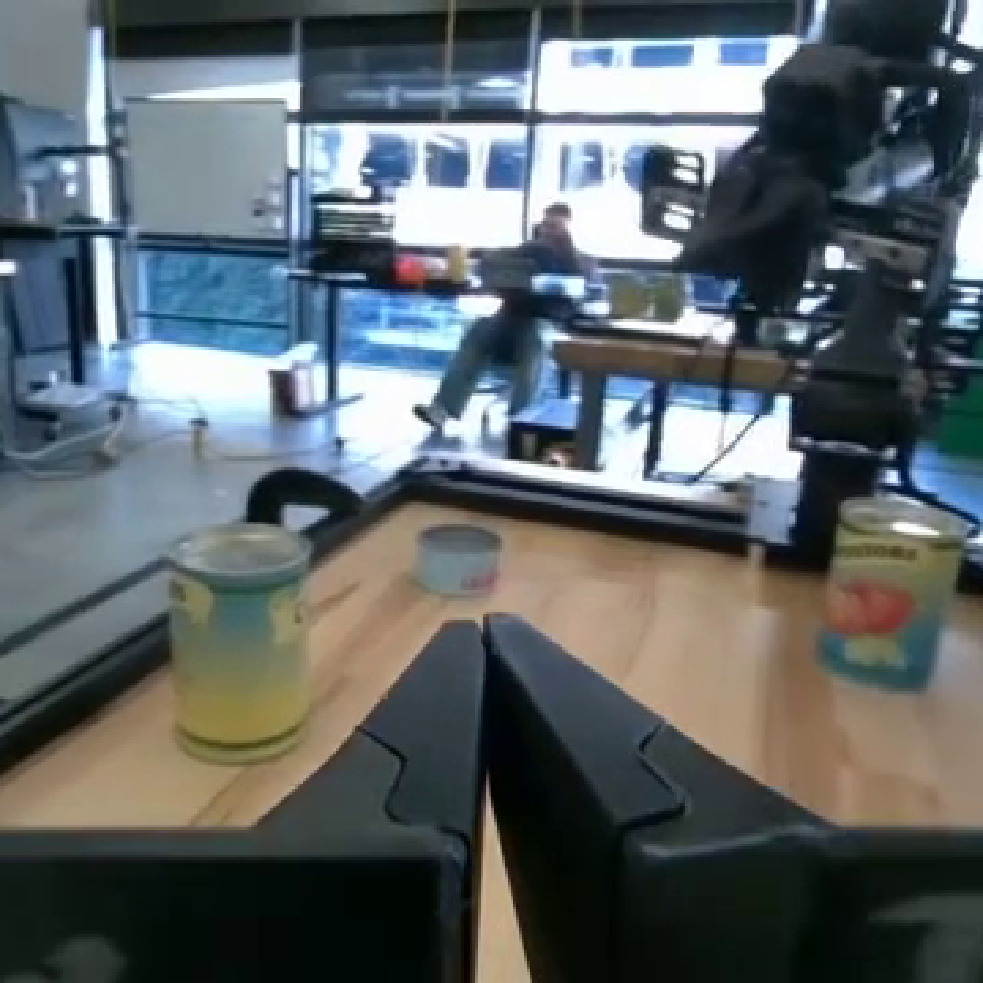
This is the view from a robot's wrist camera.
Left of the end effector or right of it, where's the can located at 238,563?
Left

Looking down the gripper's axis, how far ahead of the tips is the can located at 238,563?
About 28 cm

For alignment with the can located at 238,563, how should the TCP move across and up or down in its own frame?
8 cm left and 11 cm down

